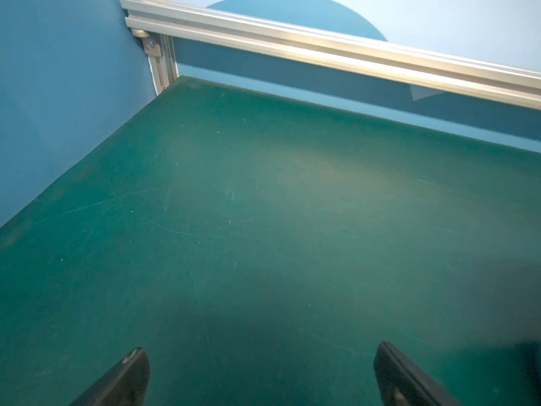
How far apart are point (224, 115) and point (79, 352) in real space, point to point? approx. 27.1 cm
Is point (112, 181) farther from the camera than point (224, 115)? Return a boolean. false
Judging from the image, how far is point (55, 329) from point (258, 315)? approx. 12.8 cm
